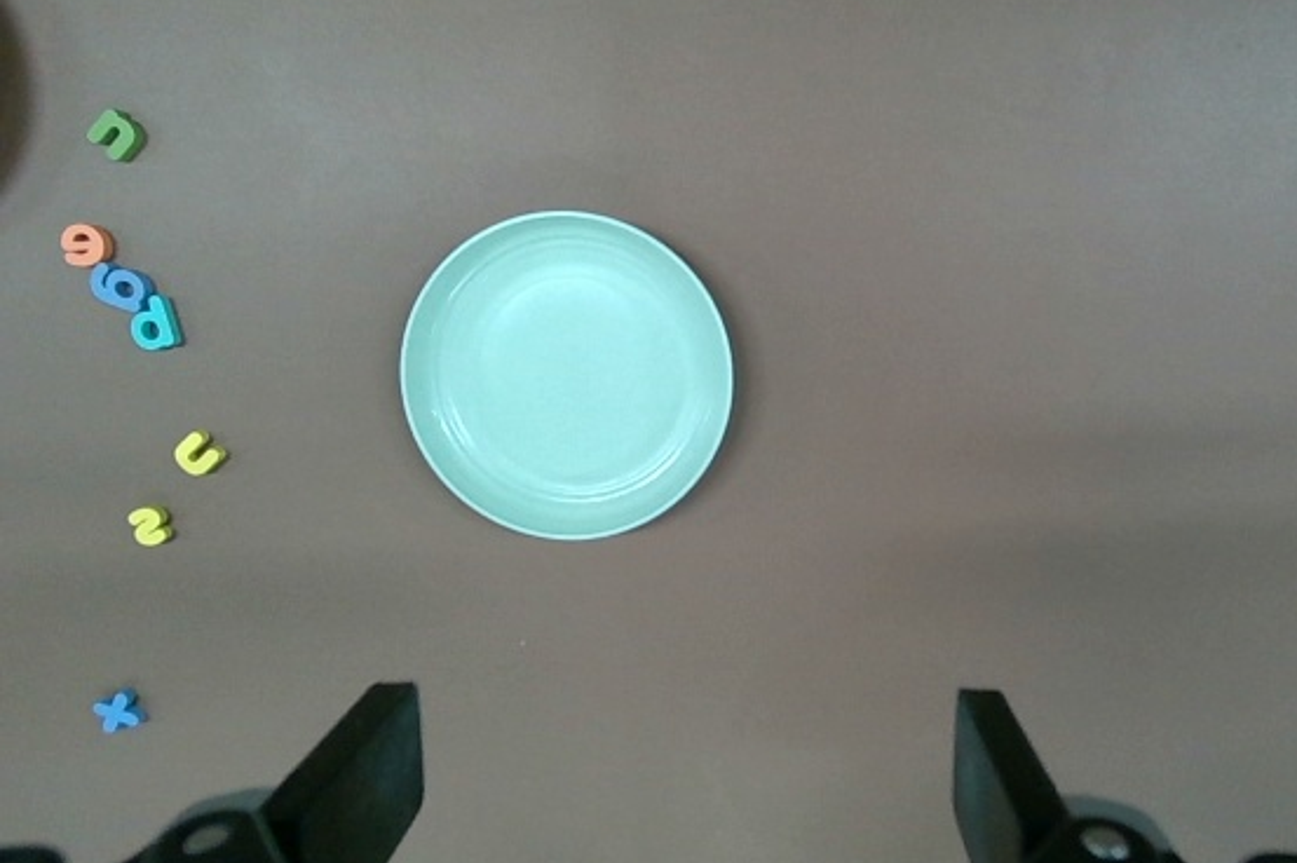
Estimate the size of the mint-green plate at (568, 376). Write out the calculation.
Real span ≈ 20.0 cm
Opposite edges: (448, 257), (685, 494)
Apparent span = sqrt((685 - 448)^2 + (494 - 257)^2) = 335 px
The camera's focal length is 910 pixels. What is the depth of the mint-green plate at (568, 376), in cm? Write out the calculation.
Distance from the camera = focal length * real span / apparent span = 910 * 20.0 / 335 = 54.3 cm
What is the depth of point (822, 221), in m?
0.555
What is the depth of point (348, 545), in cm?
58.5
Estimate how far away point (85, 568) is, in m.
0.587
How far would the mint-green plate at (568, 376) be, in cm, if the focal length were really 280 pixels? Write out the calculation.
Distance from the camera = focal length * real span / apparent span = 280 * 20.0 / 335 = 16.7 cm
